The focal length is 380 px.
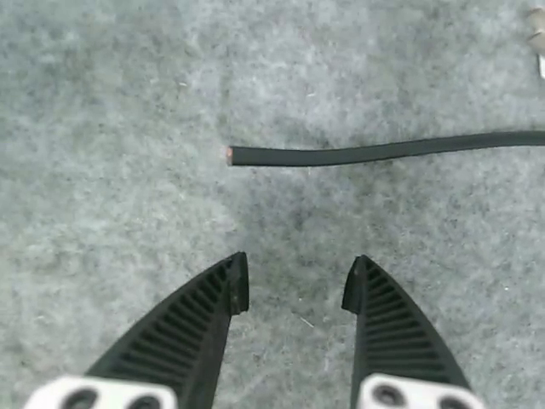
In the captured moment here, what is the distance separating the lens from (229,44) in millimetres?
134

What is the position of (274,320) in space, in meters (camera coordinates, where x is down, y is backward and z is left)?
(0.041, -0.137, 0.002)

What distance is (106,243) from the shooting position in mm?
131

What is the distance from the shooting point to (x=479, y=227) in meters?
0.145

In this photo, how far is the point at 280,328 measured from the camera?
0.451ft

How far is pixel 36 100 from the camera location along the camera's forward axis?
12.8cm

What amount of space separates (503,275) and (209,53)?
5.33 inches

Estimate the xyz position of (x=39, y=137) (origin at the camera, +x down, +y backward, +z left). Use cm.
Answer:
(-2.2, -12.8, 8.0)

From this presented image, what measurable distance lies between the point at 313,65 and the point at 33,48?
9.4cm

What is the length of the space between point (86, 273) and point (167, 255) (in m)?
0.027

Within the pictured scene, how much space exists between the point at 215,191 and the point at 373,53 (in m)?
0.075

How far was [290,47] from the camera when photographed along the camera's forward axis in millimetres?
136

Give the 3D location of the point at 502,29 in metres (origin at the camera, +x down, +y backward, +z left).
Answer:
(-0.066, -0.144, -0.083)

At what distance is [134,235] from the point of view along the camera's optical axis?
0.432 feet

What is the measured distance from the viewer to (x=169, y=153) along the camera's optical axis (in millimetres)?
132

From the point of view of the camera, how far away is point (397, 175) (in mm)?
141

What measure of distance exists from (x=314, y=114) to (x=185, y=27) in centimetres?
5.3

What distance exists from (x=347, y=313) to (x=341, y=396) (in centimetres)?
3.0
